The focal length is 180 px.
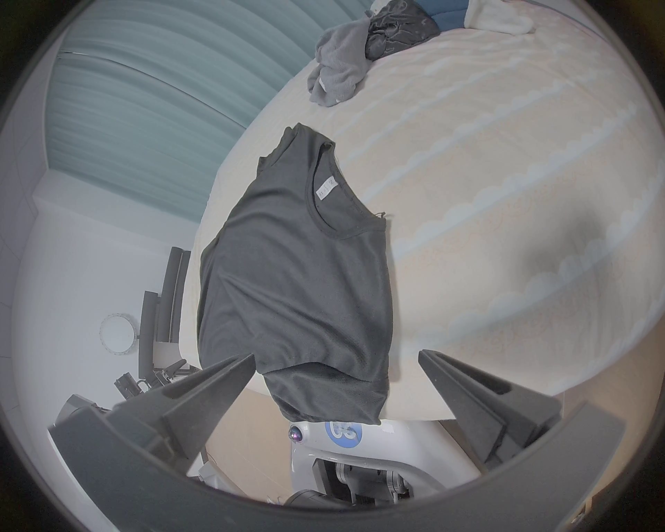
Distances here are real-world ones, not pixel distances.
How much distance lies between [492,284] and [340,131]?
288 millimetres

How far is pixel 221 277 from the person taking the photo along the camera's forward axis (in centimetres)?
40.1

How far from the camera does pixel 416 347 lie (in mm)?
120

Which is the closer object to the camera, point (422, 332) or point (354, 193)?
point (422, 332)

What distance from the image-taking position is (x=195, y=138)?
1.161 m

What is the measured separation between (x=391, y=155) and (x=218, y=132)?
1.817m

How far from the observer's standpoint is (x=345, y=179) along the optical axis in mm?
211

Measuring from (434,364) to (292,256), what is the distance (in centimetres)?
20.6

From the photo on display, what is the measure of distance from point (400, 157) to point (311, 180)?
134mm

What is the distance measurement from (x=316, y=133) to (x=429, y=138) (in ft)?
0.705

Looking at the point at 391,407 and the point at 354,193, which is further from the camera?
the point at 354,193

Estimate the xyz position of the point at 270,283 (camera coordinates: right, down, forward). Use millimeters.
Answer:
(-92, 25, 260)

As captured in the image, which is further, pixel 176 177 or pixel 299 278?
pixel 176 177

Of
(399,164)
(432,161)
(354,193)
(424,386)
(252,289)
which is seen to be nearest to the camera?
(424,386)

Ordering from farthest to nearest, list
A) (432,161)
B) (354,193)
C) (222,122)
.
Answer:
(222,122)
(354,193)
(432,161)

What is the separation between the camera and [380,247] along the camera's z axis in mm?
158

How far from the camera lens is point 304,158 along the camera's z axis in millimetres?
275

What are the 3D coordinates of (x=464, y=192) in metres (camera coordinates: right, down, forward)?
(0.108, -0.060, 0.119)

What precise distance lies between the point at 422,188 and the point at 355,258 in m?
0.090

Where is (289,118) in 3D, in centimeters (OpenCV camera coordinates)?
(-12.4, -43.1, 42.5)

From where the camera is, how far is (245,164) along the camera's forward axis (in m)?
0.574

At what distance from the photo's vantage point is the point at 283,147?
335 mm

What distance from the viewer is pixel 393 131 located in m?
0.179
